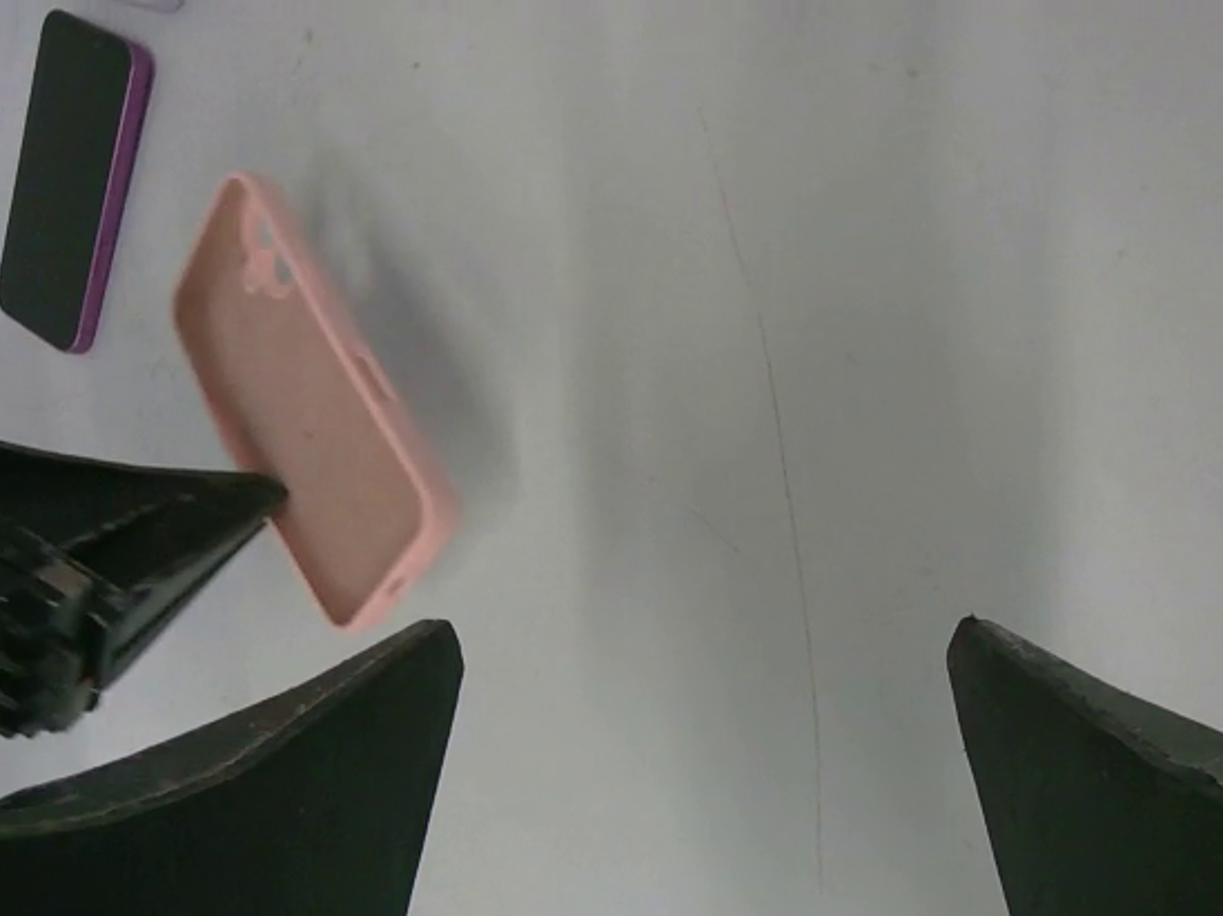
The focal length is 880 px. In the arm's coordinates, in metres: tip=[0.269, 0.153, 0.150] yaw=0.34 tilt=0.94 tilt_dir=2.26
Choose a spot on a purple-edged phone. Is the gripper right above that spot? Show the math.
Purple-edged phone: at (92, 72)
Where the gripper would land: (894, 585)
Offset right in the picture ≈ -0.361 m
Offset up in the picture ≈ 0.226 m
Picture right, in the arm's axes = (cos(yaw), sin(yaw)) = (cos(0.34), sin(0.34)) = (0.943, 0.333)
Picture up, in the arm's axes = (-sin(yaw), cos(yaw)) = (-0.333, 0.943)
Move = offset right × picture right + offset up × picture up = -0.361 × (0.943, 0.333) + 0.226 × (-0.333, 0.943) = (-0.416, 0.093) m
Target = tip + move = (0.269, 0.153) + (-0.416, 0.093) = (-0.147, 0.246) m
Length of the move = √((-0.416)² + 0.093²) = 0.426 m
Lined up (within 0.02 m)? 0.426 ≥ 0.02, so no
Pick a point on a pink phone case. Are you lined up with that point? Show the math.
Pink phone case: at (306, 406)
Where the gripper would land: (894, 585)
Offset right in the picture ≈ -0.195 m
Offset up in the picture ≈ 0.061 m
Picture right, in the arm's axes = (cos(yaw), sin(yaw)) = (cos(0.34), sin(0.34)) = (0.943, 0.333)
Picture up, in the arm's axes = (-sin(yaw), cos(yaw)) = (-0.333, 0.943)
Move = offset right × picture right + offset up × picture up = -0.195 × (0.943, 0.333) + 0.061 × (-0.333, 0.943) = (-0.204, -0.007) m
Target = tip + move = (0.269, 0.153) + (-0.204, -0.007) = (0.065, 0.146) m
Length of the move = √((-0.204)² + (-0.007)²) = 0.204 m
Lined up (within 0.02 m)? 0.204 ≥ 0.02, so no
